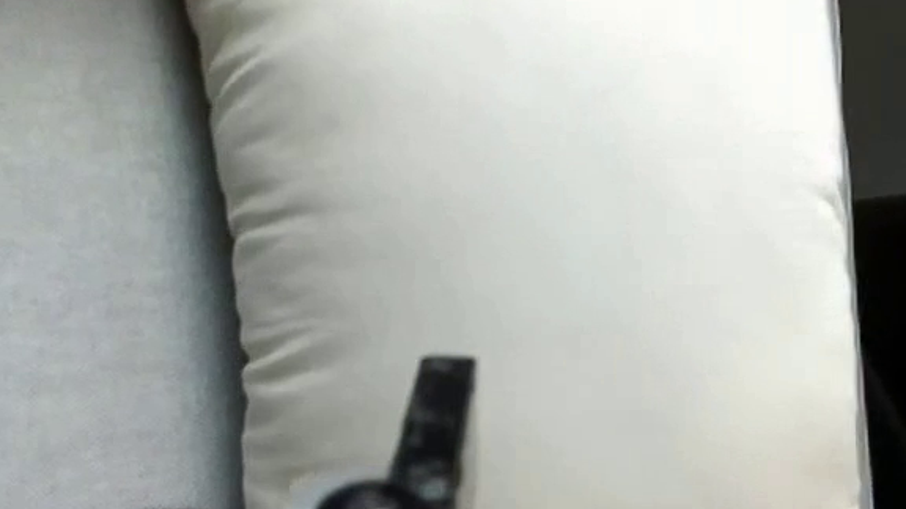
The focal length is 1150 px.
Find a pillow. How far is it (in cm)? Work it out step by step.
Position in the image: (510, 0)
Opposite edges: (233, 249), (843, 191)
Apparent span = sqrt((843 - 233)**2 + (249 - 191)**2) = 613 px
Physical span ~ 22.8 cm
Distance from the camera = focal length * physical span / apparent span = 1150 * 22.8 / 613 = 42.8 cm
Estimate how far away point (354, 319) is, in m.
0.390
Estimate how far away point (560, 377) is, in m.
0.386
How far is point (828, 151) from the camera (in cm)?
43.8
